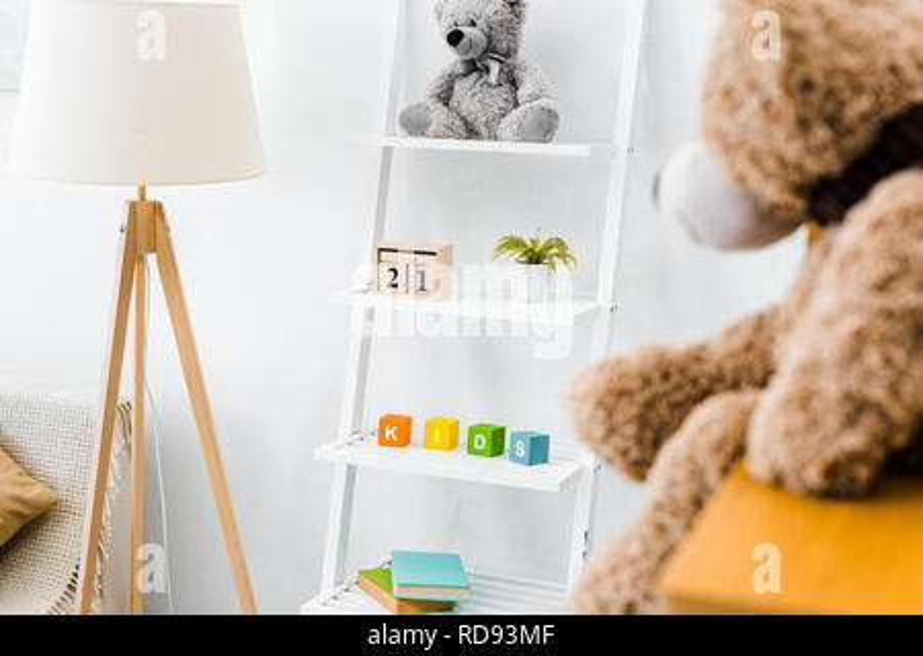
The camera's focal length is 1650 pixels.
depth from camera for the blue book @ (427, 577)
Around 3.40 m.

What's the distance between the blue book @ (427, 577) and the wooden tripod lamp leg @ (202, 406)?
I get 0.59 m.

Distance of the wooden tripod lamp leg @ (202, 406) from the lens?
It's 3.45 m away.

